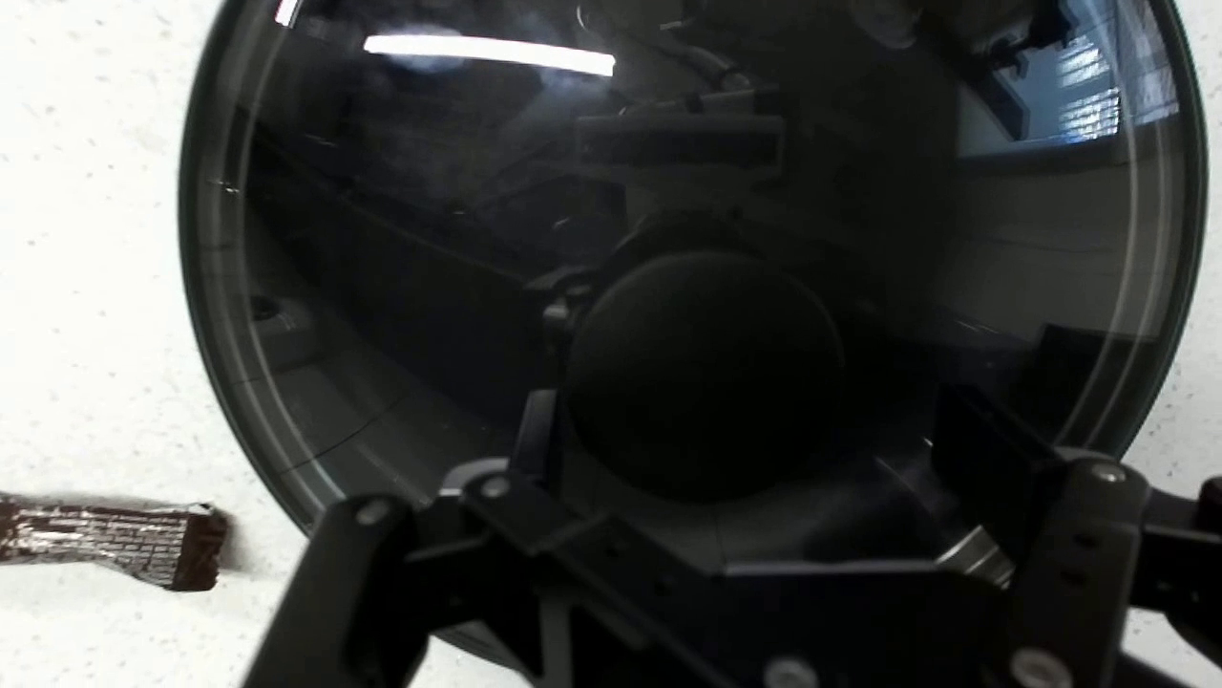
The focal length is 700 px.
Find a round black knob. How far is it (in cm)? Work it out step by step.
Position in the image: (706, 373)
Endpoints: (610, 467), (798, 280)
Size in the image = sqrt((798 - 610)^2 + (467 - 280)^2) = 265 px
Real size ≈ 5.6 cm
Depth = focal length * real size / size in the image = 700 * 5.6 / 265 = 14.8 cm
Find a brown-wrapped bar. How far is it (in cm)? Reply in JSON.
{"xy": [114, 540], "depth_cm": 27.0}
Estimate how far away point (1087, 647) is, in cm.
7.2
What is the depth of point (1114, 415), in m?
0.216
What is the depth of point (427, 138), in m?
0.240
